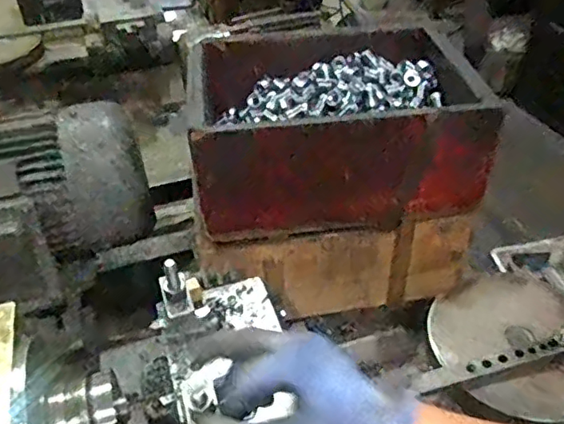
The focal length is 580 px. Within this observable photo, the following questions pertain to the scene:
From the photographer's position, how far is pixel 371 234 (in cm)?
74.3

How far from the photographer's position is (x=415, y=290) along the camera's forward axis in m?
0.808

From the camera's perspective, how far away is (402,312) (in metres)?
0.821

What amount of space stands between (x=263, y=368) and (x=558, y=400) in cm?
35.2

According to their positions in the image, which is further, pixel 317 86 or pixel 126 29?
pixel 126 29

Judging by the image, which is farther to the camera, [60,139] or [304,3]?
[304,3]

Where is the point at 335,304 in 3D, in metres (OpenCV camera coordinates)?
(0.074, 0.127, 0.797)

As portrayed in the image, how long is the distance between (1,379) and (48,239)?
0.913ft

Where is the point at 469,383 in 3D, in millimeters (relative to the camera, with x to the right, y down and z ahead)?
(183, 168, 569)

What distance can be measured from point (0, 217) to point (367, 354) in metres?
0.426

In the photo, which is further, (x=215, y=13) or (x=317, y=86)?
(x=215, y=13)

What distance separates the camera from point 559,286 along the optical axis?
2.770ft

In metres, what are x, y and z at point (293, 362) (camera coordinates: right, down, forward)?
(0.007, 0.092, 0.356)

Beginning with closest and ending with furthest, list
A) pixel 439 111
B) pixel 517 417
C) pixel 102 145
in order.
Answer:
pixel 517 417 → pixel 439 111 → pixel 102 145

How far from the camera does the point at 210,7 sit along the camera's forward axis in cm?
130.0

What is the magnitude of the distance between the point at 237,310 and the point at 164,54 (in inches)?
32.96

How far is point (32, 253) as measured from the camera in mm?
646

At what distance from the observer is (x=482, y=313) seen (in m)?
0.650

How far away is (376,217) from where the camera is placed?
0.733m

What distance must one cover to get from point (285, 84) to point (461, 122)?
0.861 feet

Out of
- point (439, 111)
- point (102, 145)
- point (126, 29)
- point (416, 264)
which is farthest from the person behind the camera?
point (126, 29)

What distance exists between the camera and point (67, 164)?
69.4 cm

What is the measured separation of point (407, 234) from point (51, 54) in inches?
36.94
